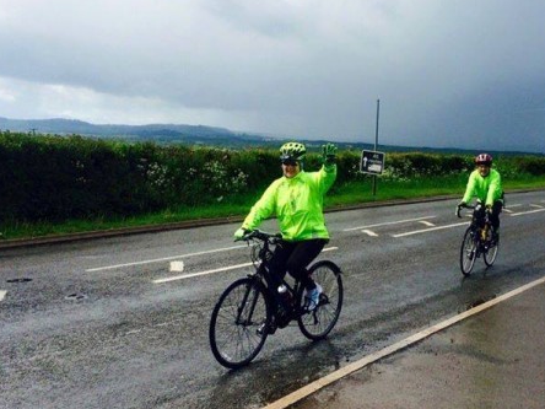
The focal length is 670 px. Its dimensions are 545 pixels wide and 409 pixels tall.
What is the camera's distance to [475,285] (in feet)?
33.7

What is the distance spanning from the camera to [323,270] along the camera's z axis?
7635 millimetres

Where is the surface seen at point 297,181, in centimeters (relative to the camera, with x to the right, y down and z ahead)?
(26, -24, 694)

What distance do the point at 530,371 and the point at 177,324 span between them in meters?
4.03

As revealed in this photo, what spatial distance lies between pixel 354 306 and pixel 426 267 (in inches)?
132

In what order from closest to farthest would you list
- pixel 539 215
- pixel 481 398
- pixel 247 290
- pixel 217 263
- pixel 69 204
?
pixel 481 398, pixel 247 290, pixel 217 263, pixel 69 204, pixel 539 215

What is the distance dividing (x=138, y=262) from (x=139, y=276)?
1.41 m

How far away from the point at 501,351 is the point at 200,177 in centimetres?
1680

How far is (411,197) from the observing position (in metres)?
26.9

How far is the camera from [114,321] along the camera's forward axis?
26.9 ft

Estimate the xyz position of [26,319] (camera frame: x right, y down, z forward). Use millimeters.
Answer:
(-2901, 1369, 8303)

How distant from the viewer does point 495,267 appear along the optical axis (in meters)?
11.9

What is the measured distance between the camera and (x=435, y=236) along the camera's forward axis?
15731mm

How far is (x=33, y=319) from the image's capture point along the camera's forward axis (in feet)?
27.2

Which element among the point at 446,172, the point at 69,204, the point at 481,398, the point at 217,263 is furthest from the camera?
the point at 446,172

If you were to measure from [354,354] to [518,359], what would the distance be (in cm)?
163

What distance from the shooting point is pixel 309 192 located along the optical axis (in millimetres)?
6901

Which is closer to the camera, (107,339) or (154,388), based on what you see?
(154,388)

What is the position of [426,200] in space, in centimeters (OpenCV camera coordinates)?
(615, -15, 2647)

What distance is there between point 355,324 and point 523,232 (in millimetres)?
10177

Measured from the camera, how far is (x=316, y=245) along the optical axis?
691 centimetres

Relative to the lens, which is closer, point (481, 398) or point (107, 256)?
point (481, 398)

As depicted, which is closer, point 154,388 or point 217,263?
point 154,388
